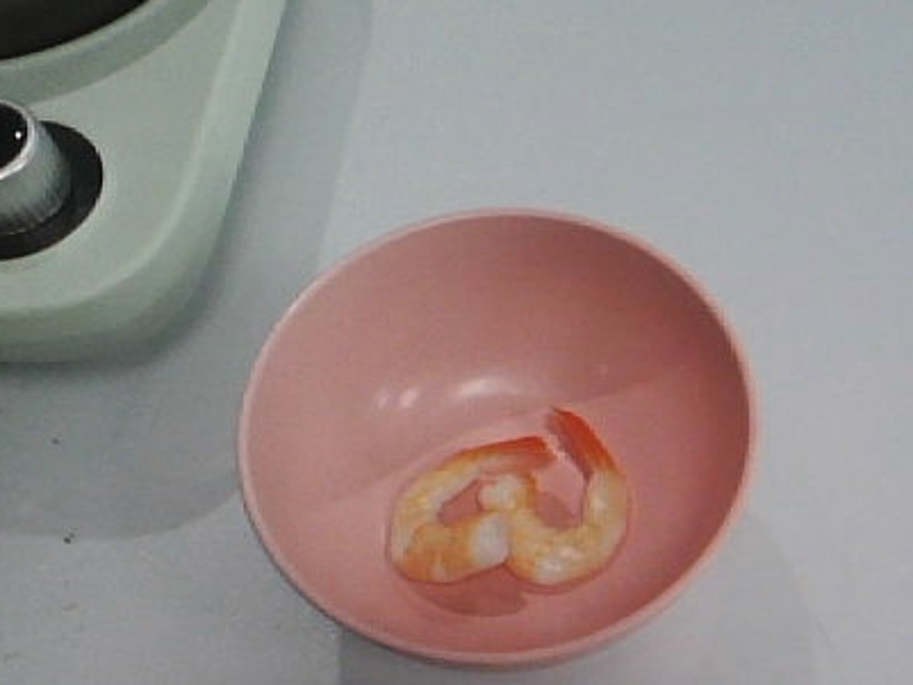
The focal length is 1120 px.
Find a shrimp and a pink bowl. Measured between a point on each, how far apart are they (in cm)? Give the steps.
Shrimp: at (436, 549), depth ≈ 31.9 cm
Pink bowl: at (440, 342), depth ≈ 33.8 cm
Offset across the image ≈ 6.2 cm
Depth offset = 33.8 - 31.9 = 1.9 cm
Distance = √(offset across the image² + depth offset²) = √(6.2² + 1.9²) = 6.5 cm
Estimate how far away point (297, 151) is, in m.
0.410
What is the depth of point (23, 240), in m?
0.317
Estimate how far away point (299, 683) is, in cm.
32.4
